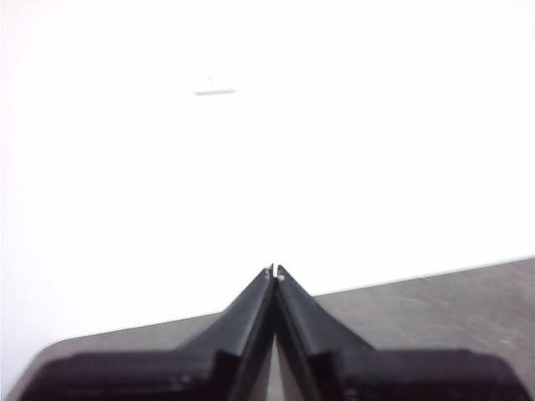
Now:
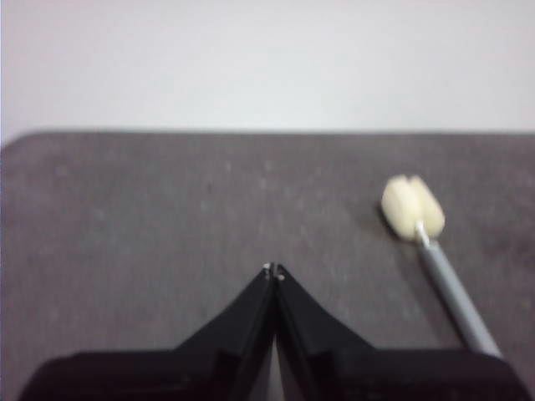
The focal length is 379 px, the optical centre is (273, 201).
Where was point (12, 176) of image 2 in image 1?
out of view
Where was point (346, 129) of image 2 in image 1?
[329, 291]
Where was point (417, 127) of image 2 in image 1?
[391, 278]
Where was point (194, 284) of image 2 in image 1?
out of view
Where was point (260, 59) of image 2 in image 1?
[244, 249]
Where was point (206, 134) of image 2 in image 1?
[203, 320]
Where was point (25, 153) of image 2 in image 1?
hidden
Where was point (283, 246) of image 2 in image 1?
out of view
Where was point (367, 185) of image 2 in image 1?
hidden
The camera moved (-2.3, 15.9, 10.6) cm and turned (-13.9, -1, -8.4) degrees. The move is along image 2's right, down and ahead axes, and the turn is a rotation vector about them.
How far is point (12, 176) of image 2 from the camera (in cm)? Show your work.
In image 1: out of view, so can't triangulate
Depth by eye ~ 53.5 cm
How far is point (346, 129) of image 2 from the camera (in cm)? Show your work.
In image 1: (329, 291)
Lens distortion: small
Corrected for the turn = (329, 291) rotated by (13.9, 1, 8.4) degrees = (327, 205)
Shift in y = 205 - 129 = 76 px
Pixels from centre = 205 - 201 = 4 px
Depth = (focal length * move down - pixels from centre * move ahead) / shift = (379 * 15.9 - 4 * 10.6) / 76 = (6026.1 - 42.4) / 76 = 5983.7 / 76 = 78.7 cm
